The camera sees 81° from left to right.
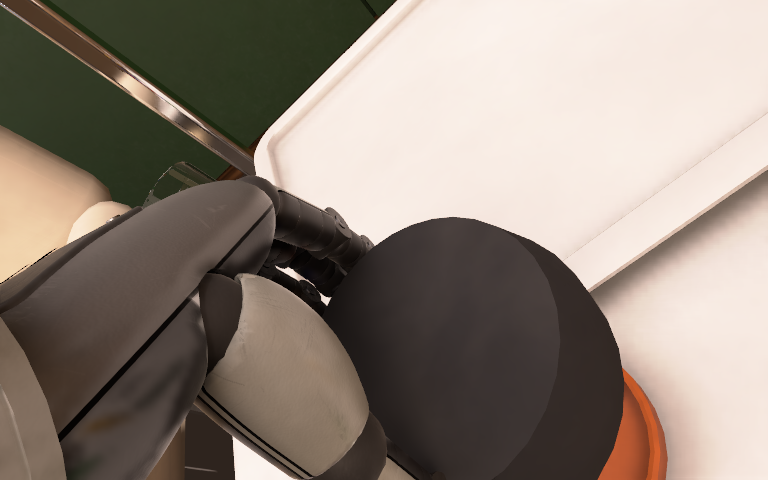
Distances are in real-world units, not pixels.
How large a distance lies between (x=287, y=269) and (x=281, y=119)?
0.266 metres

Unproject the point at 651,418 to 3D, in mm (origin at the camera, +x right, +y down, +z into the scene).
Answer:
(126, 84, 212)

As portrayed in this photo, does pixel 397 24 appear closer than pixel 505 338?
No

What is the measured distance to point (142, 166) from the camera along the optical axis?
7.562ft

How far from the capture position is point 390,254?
15.1 centimetres

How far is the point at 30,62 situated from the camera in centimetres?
187.6

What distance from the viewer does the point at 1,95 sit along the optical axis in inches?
75.61

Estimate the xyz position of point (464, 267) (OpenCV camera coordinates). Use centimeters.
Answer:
(2.3, 0.8, 13.1)

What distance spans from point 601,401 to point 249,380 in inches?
3.44

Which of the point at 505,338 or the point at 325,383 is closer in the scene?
the point at 325,383

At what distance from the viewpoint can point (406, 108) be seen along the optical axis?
475 mm

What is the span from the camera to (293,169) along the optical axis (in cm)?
56.5

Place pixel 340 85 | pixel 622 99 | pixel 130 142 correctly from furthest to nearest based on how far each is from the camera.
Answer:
1. pixel 130 142
2. pixel 340 85
3. pixel 622 99

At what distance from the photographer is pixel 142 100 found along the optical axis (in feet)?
2.388

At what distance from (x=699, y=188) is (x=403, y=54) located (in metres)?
0.377

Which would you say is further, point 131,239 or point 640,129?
point 640,129

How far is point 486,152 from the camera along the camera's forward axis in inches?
14.73

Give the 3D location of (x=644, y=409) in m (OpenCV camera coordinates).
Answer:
(0.125, 0.081, 0.215)

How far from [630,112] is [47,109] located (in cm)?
243.7

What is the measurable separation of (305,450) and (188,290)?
3.5 centimetres

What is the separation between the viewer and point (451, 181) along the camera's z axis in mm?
383

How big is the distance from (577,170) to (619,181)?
31mm

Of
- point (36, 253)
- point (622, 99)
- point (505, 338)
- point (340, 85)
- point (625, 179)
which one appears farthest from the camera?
point (36, 253)
